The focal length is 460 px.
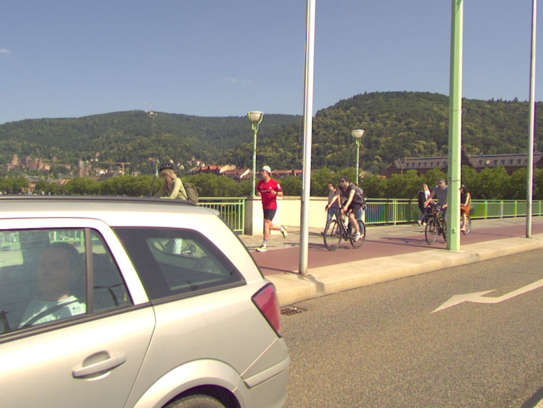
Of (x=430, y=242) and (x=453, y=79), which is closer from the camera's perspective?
(x=453, y=79)

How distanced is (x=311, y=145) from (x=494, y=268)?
5282 millimetres

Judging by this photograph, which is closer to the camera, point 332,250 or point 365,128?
point 332,250

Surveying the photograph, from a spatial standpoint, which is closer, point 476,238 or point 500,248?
point 500,248

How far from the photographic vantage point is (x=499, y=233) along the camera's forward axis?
16.8 metres

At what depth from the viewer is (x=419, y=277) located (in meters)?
9.01

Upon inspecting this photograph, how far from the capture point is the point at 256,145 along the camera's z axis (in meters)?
13.5

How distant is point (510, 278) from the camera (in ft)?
30.8

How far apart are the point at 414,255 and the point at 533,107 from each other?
360 inches

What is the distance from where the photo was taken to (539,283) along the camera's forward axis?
28.6ft

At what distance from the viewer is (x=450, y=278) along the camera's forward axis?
9002 mm

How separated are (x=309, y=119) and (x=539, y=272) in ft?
19.3

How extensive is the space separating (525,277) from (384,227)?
27.2ft

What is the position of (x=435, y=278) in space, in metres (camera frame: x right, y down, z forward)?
(2.99, 1.31, 8.94)

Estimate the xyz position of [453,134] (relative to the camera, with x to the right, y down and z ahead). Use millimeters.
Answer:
(4552, -1689, 12198)

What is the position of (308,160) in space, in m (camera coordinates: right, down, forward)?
(0.62, -0.70, 7.75)

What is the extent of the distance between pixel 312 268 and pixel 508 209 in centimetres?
2450

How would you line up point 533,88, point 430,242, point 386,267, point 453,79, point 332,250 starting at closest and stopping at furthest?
1. point 386,267
2. point 332,250
3. point 453,79
4. point 430,242
5. point 533,88

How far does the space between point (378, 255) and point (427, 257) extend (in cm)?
104

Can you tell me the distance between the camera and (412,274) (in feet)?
30.2

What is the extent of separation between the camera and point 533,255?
1301 cm

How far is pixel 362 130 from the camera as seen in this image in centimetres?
1713

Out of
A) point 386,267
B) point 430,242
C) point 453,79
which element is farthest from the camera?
point 430,242
